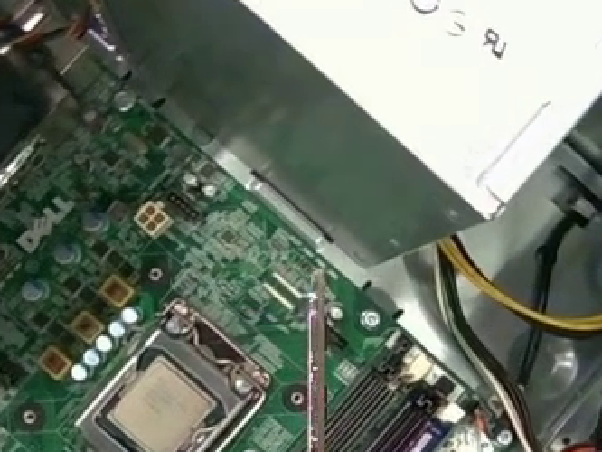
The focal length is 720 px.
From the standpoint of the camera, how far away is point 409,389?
0.278 m

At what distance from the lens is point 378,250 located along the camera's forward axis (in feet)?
0.839

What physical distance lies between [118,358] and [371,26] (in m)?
0.177

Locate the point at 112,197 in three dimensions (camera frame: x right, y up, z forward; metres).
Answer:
(-0.075, 0.011, 0.287)

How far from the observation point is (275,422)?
280 mm

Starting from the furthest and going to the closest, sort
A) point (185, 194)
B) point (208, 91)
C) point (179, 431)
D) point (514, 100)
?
1. point (185, 194)
2. point (179, 431)
3. point (208, 91)
4. point (514, 100)

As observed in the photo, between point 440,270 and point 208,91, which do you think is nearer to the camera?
point 208,91

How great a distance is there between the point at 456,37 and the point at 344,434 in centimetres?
17.3

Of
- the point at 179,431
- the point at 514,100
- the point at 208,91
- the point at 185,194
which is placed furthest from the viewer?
the point at 185,194

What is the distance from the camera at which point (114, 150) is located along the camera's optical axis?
290 mm

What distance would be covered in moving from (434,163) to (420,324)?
159 mm

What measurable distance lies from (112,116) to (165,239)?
0.177 feet

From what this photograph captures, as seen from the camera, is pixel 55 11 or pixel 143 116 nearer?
pixel 55 11

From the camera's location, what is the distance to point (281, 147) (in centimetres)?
23.4

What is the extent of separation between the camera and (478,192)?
0.152 meters

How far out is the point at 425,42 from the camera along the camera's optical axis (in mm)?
155

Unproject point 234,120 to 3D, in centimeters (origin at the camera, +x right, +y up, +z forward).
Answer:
(-2.3, 3.6, 25.2)

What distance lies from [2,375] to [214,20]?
0.557 ft

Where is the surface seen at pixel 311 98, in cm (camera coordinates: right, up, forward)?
(0.2, 2.9, 17.3)

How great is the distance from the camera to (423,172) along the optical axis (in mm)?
157

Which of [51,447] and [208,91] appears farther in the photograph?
[51,447]

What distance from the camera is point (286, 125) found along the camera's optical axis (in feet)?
0.686

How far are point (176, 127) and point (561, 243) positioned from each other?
6.67 inches
